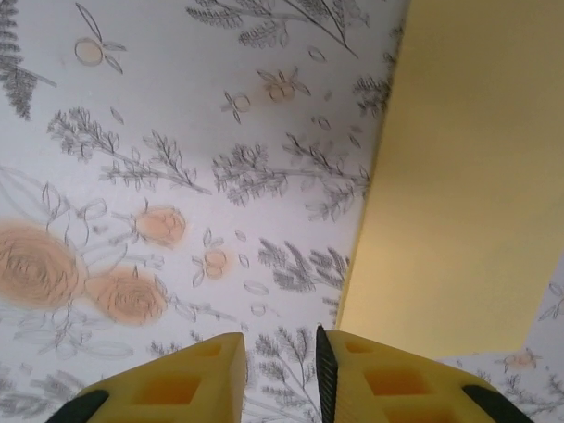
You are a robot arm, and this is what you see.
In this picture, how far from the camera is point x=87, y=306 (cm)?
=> 15.5 cm
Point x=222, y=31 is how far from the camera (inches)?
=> 4.7 in
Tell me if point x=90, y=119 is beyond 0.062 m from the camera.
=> yes
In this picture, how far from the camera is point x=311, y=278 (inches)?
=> 6.3 in
